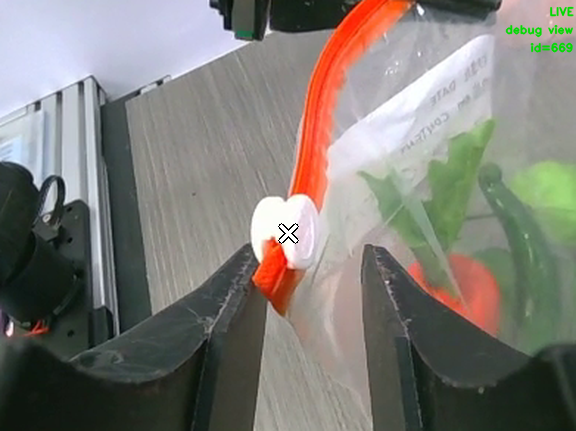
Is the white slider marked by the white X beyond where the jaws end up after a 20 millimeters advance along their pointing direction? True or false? False.
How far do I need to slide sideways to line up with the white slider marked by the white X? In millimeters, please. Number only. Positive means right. -6
